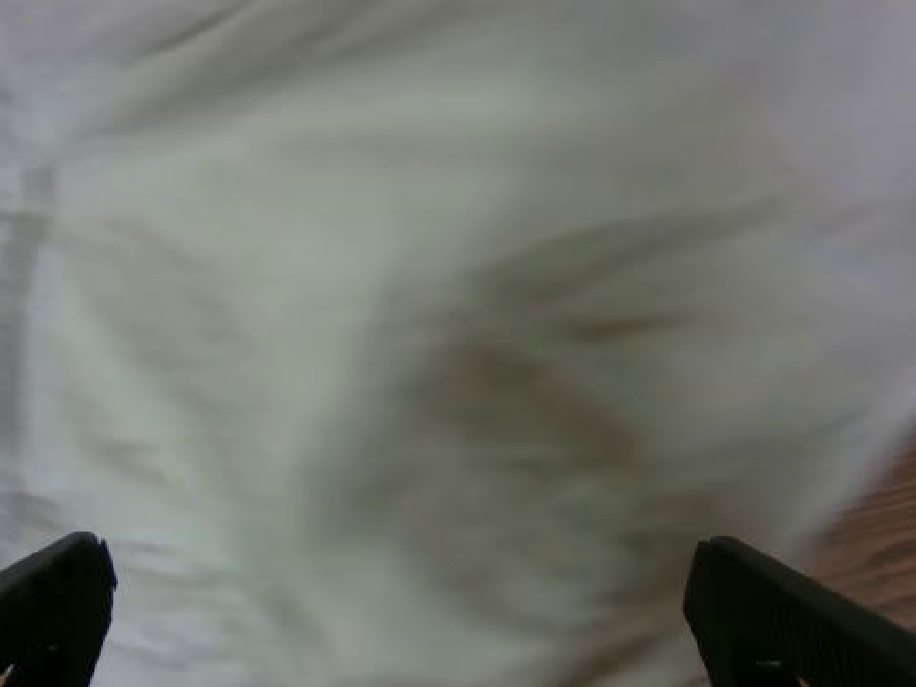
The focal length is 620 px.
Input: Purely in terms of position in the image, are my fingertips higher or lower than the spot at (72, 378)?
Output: lower
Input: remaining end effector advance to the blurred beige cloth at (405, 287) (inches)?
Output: about 5.2 in
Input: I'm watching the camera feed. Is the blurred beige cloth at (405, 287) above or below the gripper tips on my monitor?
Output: above
